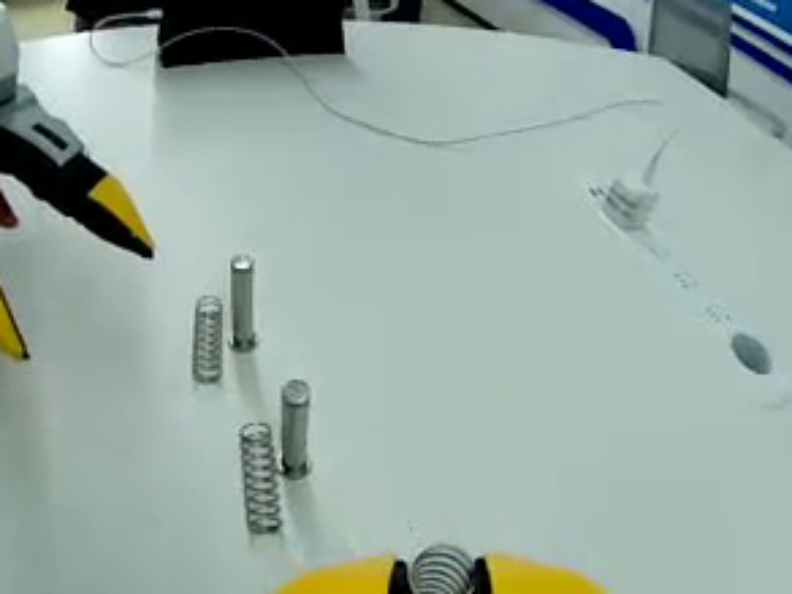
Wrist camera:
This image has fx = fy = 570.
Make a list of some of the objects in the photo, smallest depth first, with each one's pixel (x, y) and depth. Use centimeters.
- metal pin: [297, 397], 21.5 cm
- metal pin: [242, 267], 26.2 cm
- white power plug: [627, 202], 46.4 cm

